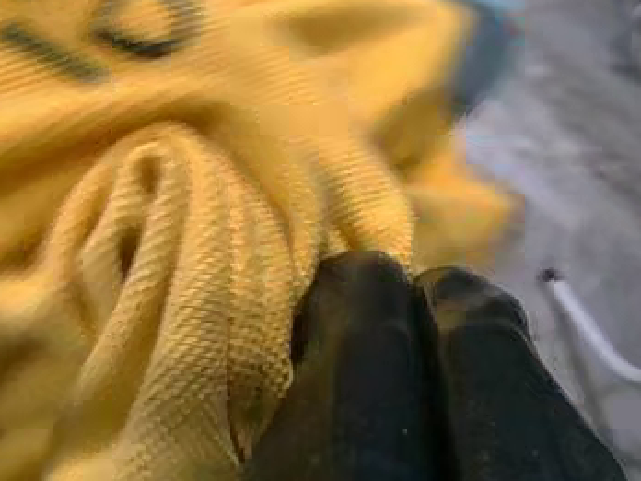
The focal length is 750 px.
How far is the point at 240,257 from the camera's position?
84mm

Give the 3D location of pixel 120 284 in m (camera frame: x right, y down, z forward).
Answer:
(-0.023, 0.005, 0.089)

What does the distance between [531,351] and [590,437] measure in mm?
12

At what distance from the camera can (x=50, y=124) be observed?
9.6cm

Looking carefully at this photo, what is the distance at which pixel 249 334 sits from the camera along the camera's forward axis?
0.08 meters

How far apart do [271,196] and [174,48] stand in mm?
33

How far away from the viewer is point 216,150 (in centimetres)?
9.9

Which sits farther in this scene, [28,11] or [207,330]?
[28,11]

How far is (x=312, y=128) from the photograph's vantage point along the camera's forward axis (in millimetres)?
112

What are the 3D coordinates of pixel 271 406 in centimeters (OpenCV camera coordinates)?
(-0.5, 1.8, 8.2)

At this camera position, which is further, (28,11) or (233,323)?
(28,11)

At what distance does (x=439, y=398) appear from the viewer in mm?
68

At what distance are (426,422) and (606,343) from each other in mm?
985

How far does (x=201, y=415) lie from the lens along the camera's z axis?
81 millimetres

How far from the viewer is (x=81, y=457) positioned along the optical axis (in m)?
0.09

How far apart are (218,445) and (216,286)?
0.02 m

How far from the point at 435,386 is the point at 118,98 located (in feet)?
0.19

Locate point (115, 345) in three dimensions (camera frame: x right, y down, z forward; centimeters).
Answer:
(-2.3, 1.2, 8.4)

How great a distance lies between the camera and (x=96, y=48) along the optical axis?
0.11m

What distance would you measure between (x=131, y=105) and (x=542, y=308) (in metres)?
0.99
